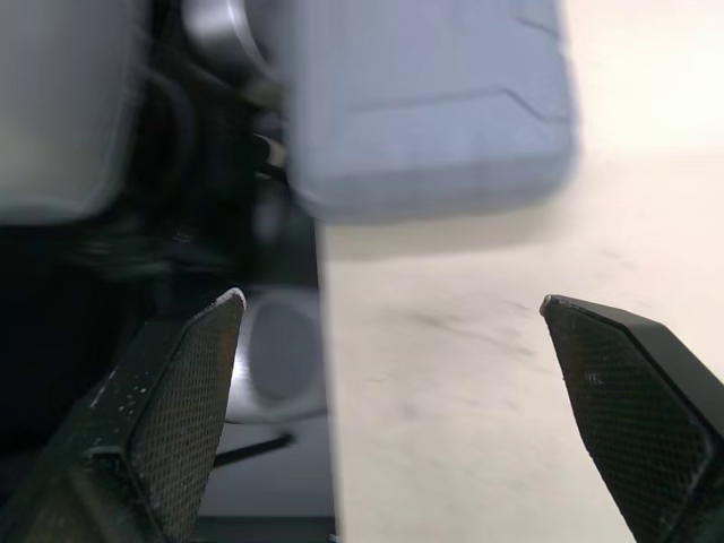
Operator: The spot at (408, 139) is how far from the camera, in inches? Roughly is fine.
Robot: 8 in.
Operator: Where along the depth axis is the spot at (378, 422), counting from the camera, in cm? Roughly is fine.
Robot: 19 cm.
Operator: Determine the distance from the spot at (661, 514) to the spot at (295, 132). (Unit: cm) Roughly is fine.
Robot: 19 cm.
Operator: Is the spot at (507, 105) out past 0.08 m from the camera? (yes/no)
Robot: Yes.
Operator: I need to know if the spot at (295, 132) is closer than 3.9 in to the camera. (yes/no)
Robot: No.
